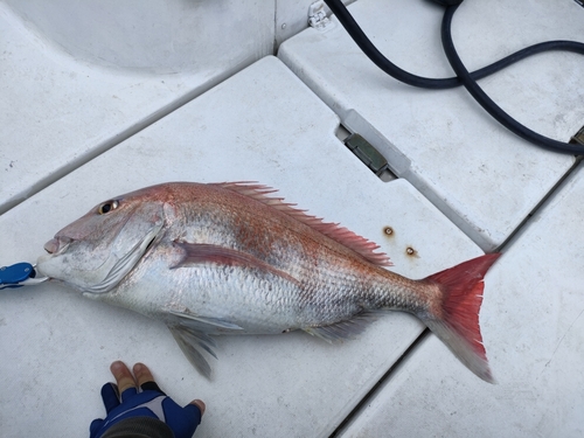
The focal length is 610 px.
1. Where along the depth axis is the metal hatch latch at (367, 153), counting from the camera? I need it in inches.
34.4 in
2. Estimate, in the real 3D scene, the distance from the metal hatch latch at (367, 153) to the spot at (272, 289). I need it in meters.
0.296 m
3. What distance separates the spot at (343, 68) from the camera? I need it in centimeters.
93.0 cm
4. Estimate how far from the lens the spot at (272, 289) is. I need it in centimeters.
66.8 cm
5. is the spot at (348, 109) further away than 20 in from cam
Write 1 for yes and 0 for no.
1
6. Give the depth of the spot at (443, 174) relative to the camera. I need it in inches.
33.9 in
